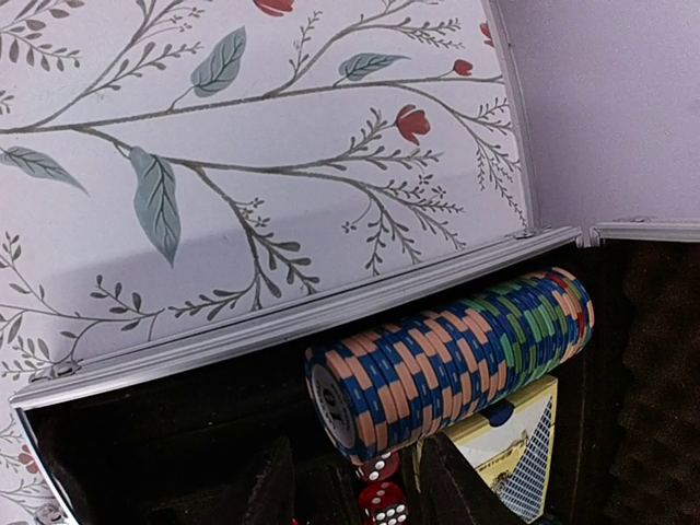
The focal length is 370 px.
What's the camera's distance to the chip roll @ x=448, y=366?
Close to 99 millimeters.
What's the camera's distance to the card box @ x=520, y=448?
Close to 130 millimeters.
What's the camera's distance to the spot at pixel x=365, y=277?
Close to 135 millimeters.
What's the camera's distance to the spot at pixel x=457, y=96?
Close to 146 millimeters.
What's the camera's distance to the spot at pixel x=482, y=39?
Close to 150 millimeters.
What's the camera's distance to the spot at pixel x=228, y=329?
Close to 108 millimeters.
